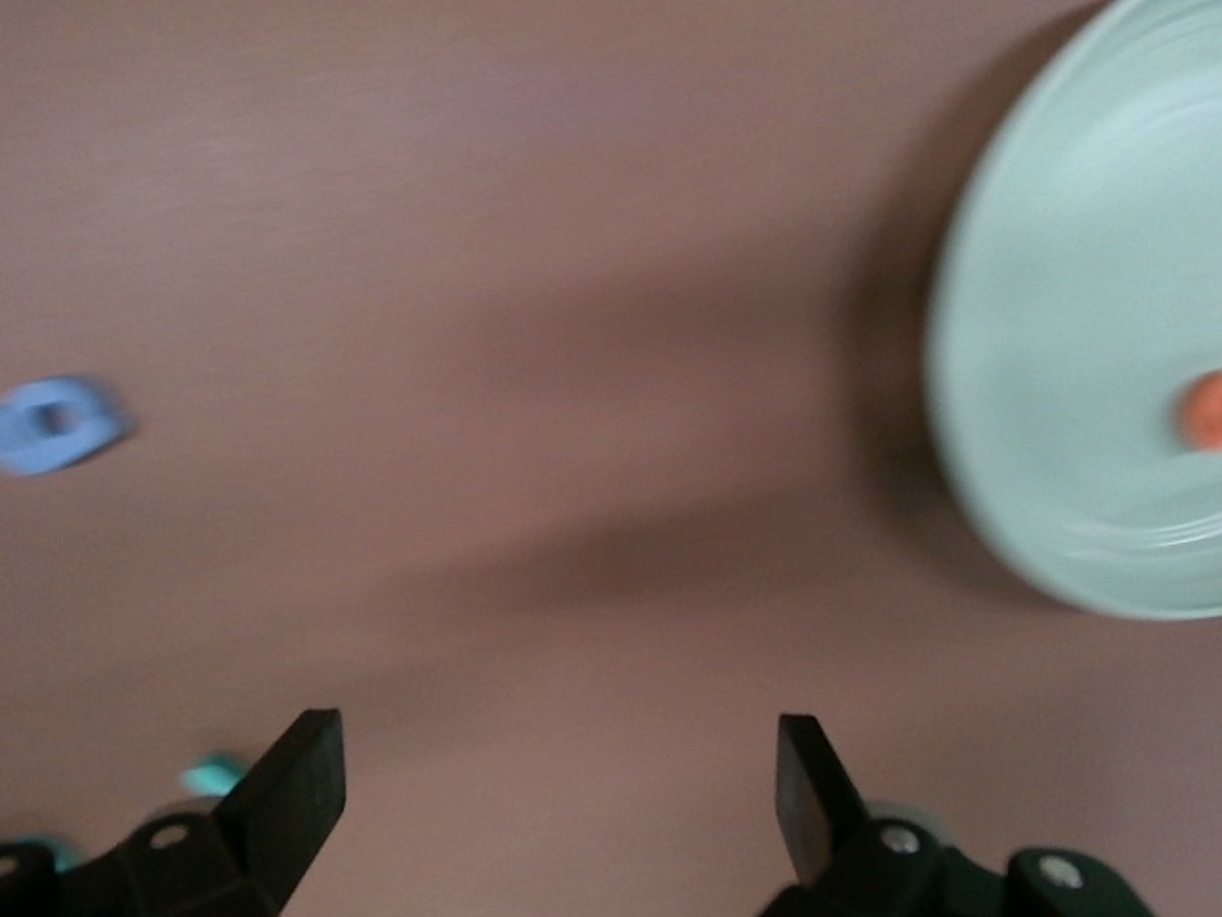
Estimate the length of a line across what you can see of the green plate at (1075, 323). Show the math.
Actual size: about 16.5 cm
Edges: (1074, 41), (1074, 602)
Size in pixels = 602 - 41 = 561 px
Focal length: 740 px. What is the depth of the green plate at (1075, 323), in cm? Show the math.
Depth = focal length * actual size / size in pixels = 740 * 16.5 / 561 = 21.8 cm
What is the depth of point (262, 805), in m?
0.115
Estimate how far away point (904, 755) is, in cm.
28.0
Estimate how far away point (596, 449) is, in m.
0.236
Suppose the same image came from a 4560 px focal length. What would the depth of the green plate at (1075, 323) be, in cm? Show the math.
Depth = focal length * actual size / size in pixels = 4560 * 16.5 / 561 = 134.1 cm
